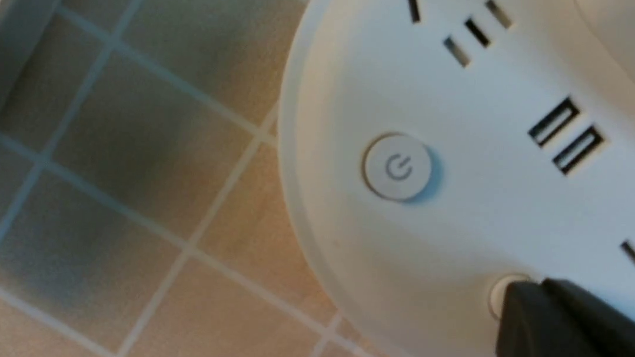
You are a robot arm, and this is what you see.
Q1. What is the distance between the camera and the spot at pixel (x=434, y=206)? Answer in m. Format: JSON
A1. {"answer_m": 0.12}

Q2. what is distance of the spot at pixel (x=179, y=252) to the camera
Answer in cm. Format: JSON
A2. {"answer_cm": 15}

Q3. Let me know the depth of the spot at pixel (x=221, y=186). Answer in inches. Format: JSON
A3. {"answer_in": 6}

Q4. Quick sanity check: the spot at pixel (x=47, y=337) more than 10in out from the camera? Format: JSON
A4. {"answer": false}

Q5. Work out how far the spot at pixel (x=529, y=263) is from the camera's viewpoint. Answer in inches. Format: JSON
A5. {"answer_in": 5}

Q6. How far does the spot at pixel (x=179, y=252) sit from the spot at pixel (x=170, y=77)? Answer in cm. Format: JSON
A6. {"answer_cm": 5}

